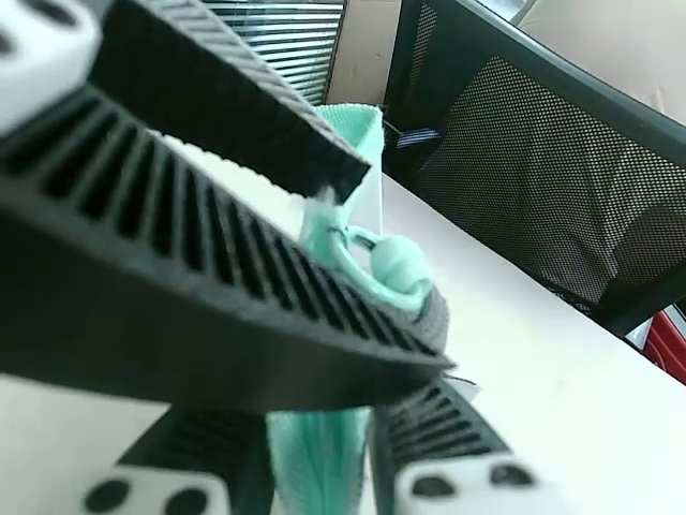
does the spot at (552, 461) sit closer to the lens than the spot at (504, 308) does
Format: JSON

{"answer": true}

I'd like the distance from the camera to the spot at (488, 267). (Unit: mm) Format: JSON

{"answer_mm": 481}

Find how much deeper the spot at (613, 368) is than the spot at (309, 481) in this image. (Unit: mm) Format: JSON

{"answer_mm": 337}

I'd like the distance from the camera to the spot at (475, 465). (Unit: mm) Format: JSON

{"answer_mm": 81}

